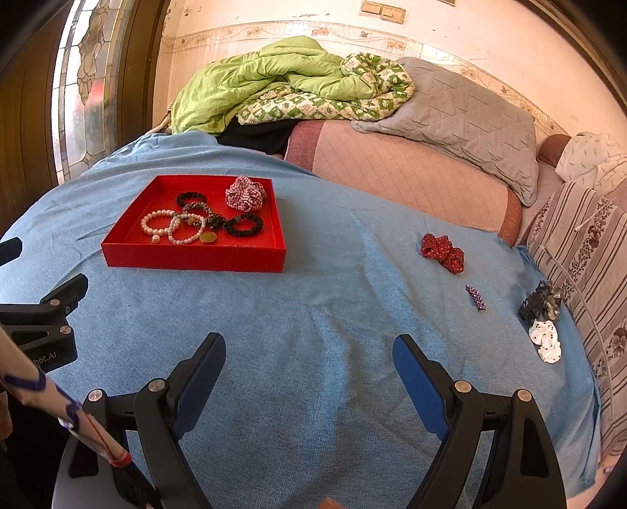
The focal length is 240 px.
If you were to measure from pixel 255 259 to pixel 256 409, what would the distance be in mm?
168

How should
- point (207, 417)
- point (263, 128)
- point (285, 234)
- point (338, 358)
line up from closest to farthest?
point (207, 417) < point (338, 358) < point (285, 234) < point (263, 128)

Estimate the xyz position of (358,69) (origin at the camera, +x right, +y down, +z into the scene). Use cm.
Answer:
(14.4, -58.0, 50.6)

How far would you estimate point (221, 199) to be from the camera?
411mm

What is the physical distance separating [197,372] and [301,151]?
2.309ft

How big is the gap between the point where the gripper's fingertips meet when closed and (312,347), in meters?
0.096

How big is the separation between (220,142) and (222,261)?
588mm

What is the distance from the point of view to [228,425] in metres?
0.144

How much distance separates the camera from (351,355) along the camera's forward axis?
21.6cm

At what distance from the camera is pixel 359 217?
46.4 centimetres

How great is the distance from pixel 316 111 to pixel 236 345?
0.667 m

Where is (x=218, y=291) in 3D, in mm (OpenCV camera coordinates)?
(-99, 24, 249)

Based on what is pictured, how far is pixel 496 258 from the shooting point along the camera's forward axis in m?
0.470

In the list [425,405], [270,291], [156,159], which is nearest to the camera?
[425,405]

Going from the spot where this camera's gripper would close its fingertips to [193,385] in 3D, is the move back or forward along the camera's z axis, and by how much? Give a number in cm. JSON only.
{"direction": "back", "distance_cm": 5.9}

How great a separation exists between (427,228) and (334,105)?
1.431ft

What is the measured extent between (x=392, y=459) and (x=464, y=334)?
0.201 m

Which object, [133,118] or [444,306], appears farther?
[133,118]

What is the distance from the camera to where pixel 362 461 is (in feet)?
0.445

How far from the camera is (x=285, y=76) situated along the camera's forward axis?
0.600 metres

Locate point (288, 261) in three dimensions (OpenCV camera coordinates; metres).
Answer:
(-0.028, -0.011, 0.318)

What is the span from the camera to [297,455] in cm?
13.6

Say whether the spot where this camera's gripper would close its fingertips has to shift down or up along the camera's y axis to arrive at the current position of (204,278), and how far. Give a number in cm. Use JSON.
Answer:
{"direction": "up", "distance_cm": 2.6}

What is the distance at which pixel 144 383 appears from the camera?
0.149 metres

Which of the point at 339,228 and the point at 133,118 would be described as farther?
the point at 133,118

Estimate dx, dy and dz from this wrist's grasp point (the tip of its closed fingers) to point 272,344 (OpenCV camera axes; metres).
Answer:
(-0.035, 0.032, 0.082)

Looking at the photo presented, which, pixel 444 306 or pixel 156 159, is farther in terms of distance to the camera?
pixel 156 159
